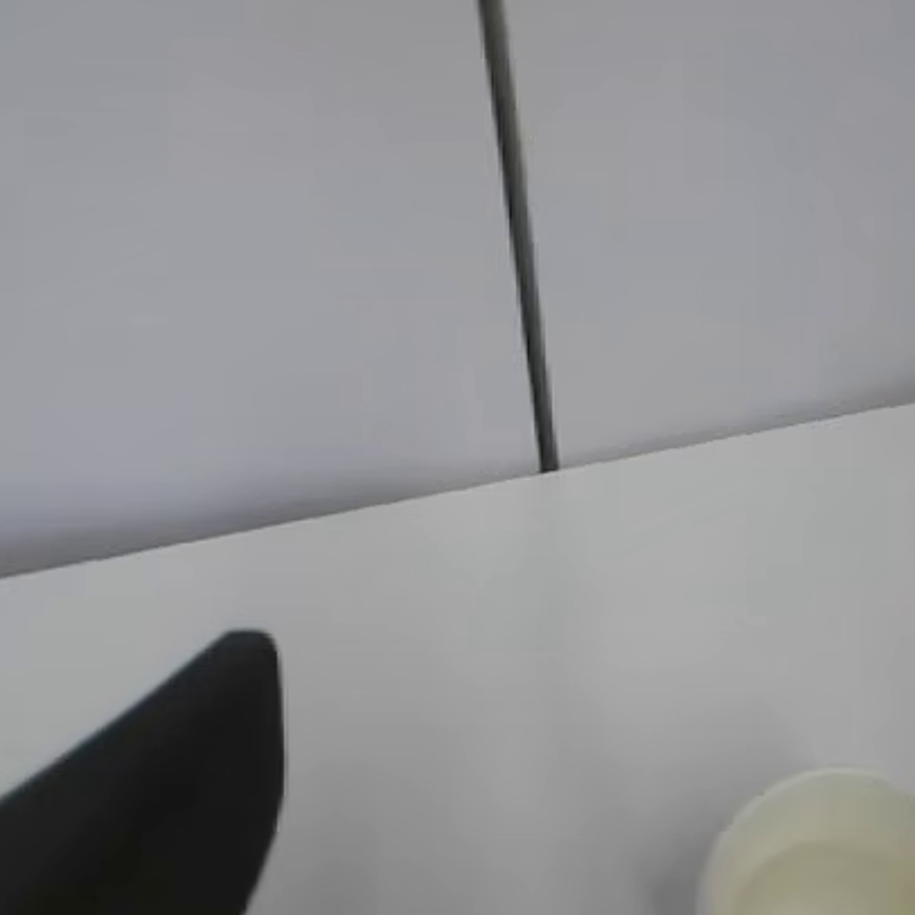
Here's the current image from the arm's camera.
What horizontal-and-vertical displacement aligns the gripper with the cup seen at [814, 886]?
(1) left: 5.5 centimetres, then down: 16.2 centimetres (2) left: 5.5 centimetres, then up: 16.2 centimetres (3) right: 5.5 centimetres, then up: 16.2 centimetres (4) right: 5.5 centimetres, then down: 16.2 centimetres
(4)

Tell me the along-axis distance from the gripper's tips to the cup seen at [814, 886].
(1) 21.2 centimetres (2) 13.6 centimetres
(2)

